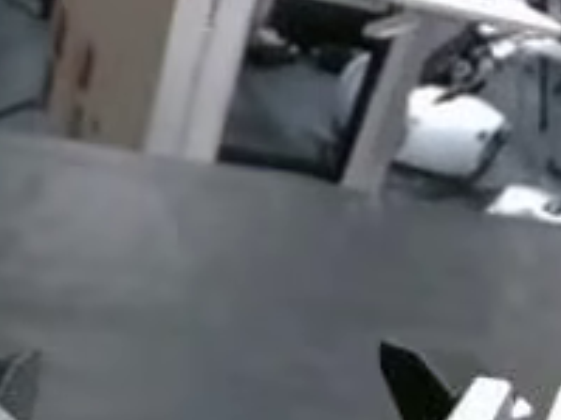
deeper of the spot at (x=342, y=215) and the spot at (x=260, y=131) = The spot at (x=260, y=131).
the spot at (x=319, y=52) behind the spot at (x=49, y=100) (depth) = 7.9 ft.
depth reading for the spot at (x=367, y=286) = 1.8 ft.
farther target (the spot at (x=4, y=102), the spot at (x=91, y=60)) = The spot at (x=4, y=102).
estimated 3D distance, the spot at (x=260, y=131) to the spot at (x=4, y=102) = 2.8 ft.
